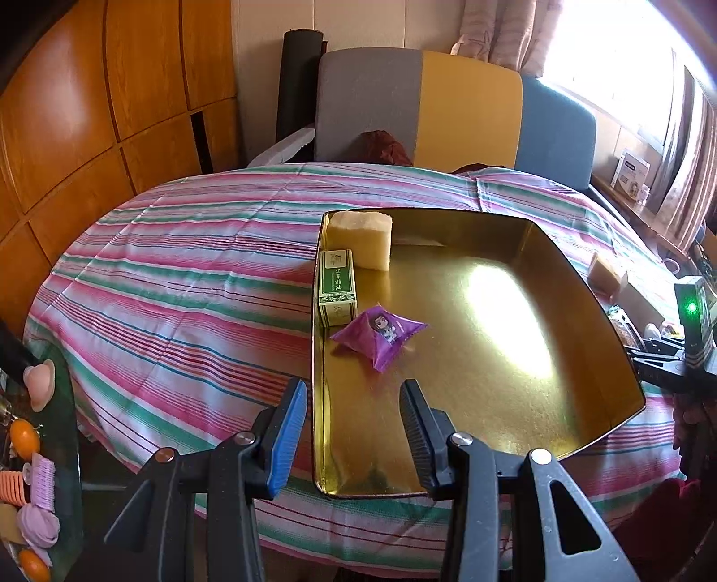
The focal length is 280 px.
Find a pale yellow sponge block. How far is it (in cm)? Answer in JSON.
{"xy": [360, 237], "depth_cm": 25.3}
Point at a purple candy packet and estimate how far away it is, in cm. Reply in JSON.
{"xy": [378, 334], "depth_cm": 20.0}
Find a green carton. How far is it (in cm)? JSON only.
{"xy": [336, 286], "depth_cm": 23.5}
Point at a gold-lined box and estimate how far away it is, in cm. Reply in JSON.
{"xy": [582, 314], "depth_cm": 21.6}
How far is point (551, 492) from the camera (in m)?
0.048
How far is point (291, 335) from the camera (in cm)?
24.3
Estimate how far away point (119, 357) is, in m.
0.218
